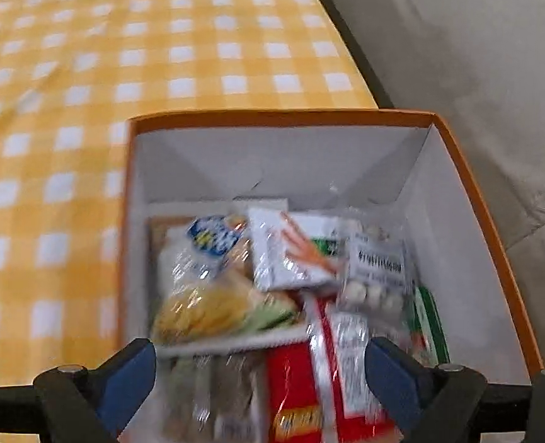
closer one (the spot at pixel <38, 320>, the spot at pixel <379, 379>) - the spot at pixel <379, 379>
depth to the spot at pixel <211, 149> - 315 millimeters
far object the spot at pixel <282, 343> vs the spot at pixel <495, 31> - the spot at pixel <495, 31>
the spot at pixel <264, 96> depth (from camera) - 478 millimeters
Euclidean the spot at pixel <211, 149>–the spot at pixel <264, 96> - 185 millimeters
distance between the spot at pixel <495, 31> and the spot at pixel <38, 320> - 723 millimeters
